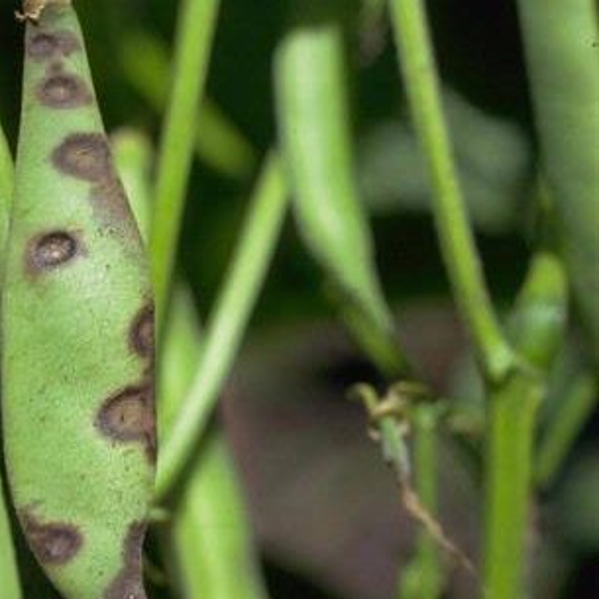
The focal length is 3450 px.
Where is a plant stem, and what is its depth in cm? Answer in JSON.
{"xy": [228, 319], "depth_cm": 44.7}
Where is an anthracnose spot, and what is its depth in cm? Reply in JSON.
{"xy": [130, 572], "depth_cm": 36.4}
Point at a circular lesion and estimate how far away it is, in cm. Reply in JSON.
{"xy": [52, 539], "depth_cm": 36.5}
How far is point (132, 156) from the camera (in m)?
0.466
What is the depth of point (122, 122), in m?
0.475
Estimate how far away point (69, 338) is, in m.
0.366
